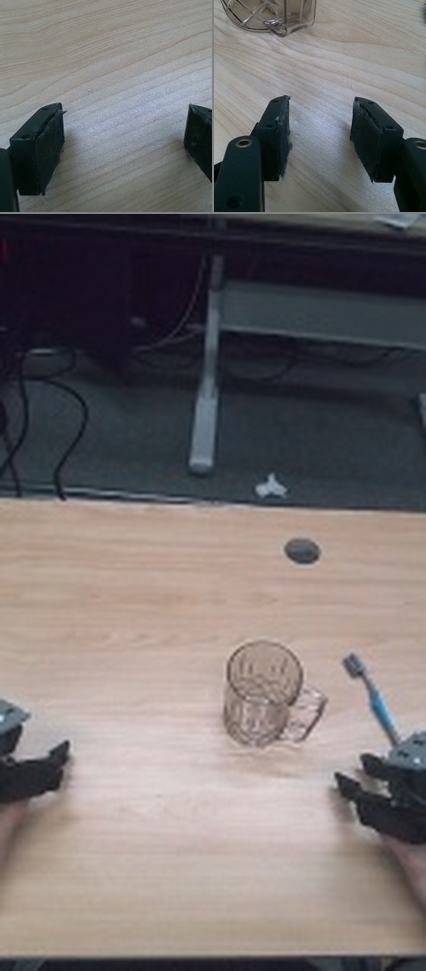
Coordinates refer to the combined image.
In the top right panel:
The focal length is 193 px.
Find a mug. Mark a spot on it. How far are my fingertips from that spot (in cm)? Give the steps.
Where the fingertips would meet: at (320, 117), depth: about 11.2 cm
Mug: at (269, 15), depth: about 14.0 cm
Ahead = object depth - fingertip depth = 14.0 - 11.2 = 2.8 cm
Right of the fingertips: about -3.5 cm
Down from the fingertips: about -7.3 cm
Straight-line distance = sqrt(ahead^2 + right^2 + down^2) = sqrt(2.8^2 + (-3.5)^2 + (-7.3)^2) = 8.6 cm
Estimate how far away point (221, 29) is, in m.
0.156
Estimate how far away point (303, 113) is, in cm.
11.7
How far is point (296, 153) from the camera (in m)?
0.105
